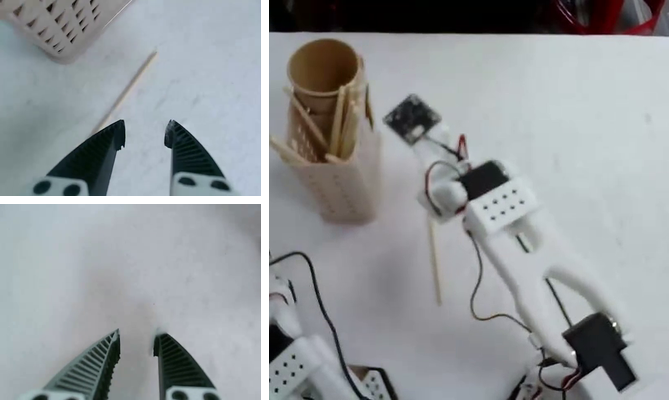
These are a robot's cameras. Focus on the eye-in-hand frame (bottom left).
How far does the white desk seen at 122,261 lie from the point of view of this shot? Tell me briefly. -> 18.1 cm, roughly.
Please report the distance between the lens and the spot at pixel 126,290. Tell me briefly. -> The camera is 17.4 cm from the spot at pixel 126,290.
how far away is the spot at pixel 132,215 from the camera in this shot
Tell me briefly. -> Estimated at 18.8 cm.
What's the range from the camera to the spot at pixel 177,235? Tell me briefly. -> Maybe 17.1 cm.
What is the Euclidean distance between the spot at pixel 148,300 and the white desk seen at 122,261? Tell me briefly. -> It's about 4.8 cm.
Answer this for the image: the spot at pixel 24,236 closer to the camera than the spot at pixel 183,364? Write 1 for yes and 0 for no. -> 0
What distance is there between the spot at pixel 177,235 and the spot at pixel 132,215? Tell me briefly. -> It's about 5.1 cm.
